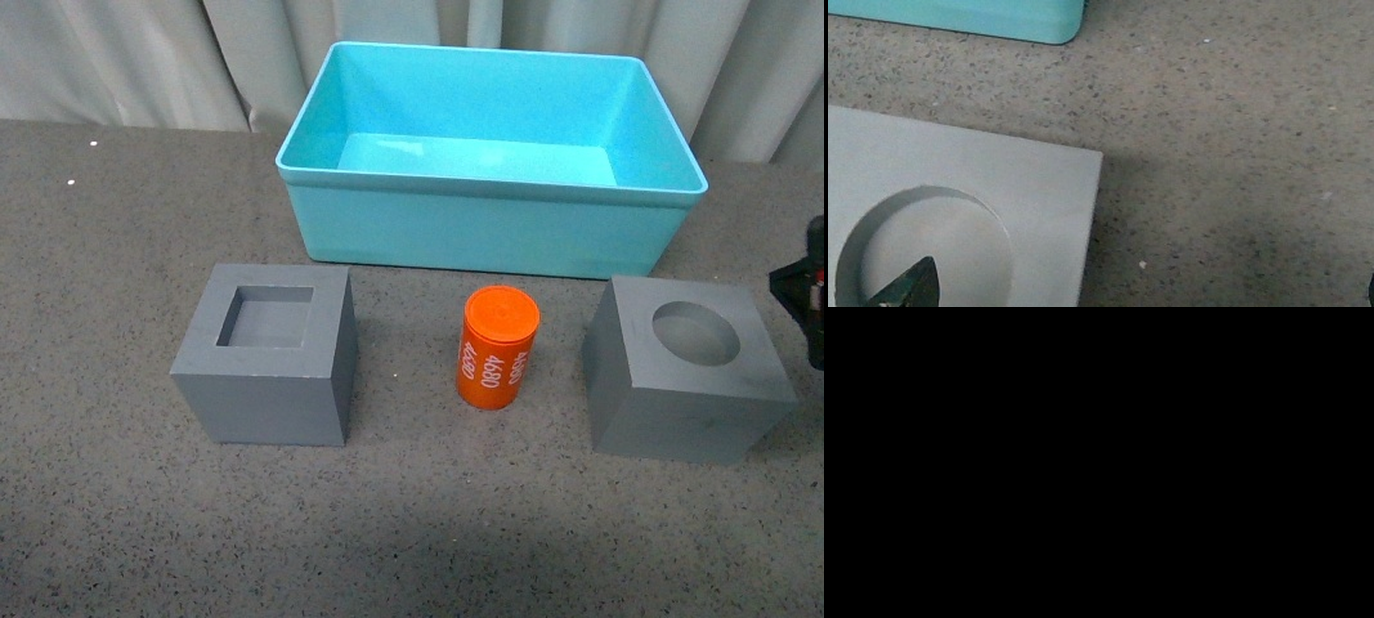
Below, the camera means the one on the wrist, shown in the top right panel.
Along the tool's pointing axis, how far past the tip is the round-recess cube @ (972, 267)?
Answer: 4.4 centimeters
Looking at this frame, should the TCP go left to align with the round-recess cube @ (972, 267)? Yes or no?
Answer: Yes
